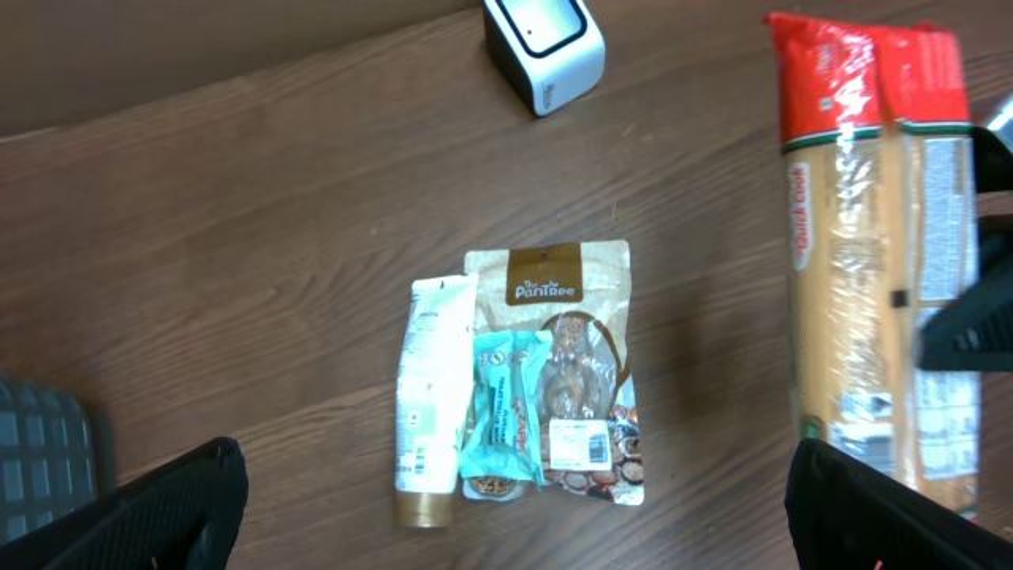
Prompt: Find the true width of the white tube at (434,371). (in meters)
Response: Just about 0.063 meters.

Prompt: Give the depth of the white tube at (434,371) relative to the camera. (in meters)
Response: I'd say 0.446 meters.

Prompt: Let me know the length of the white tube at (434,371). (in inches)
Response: My estimate is 8.5 inches.

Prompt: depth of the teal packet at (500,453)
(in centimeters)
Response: I'd say 42.1 centimeters.

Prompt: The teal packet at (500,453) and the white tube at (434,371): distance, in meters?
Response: Straight line: 0.090 meters.

